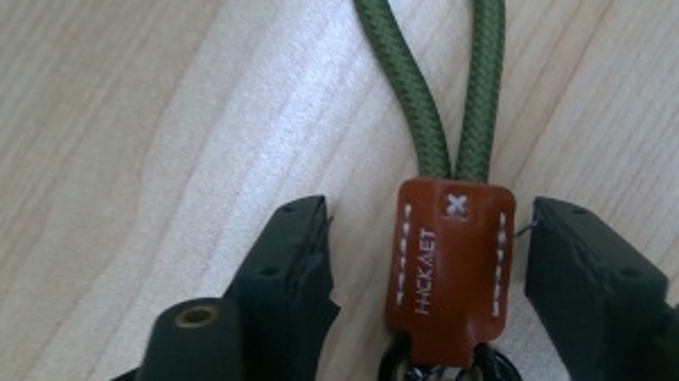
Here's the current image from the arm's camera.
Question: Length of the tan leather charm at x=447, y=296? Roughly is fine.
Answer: 39 mm

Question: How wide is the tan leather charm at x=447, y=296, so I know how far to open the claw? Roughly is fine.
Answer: 25 mm

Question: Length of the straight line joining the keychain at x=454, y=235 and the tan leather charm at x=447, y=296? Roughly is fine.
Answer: 13 mm

